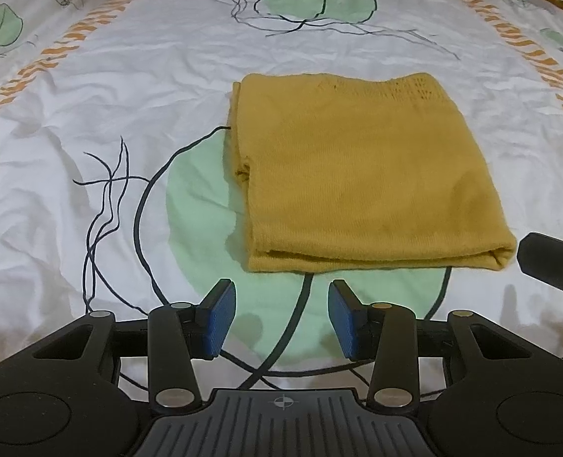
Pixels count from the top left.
bed cover in view: yes
yellow knit garment pixel: [362, 177]
